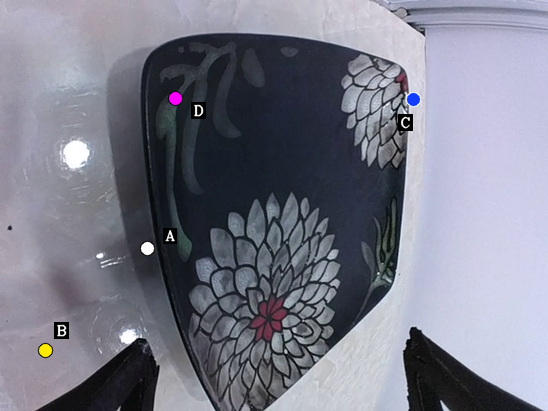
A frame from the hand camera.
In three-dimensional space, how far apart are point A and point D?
6.2 cm
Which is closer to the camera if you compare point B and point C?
point B
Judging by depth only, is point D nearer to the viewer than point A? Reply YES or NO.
YES
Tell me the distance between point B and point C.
34.6 cm
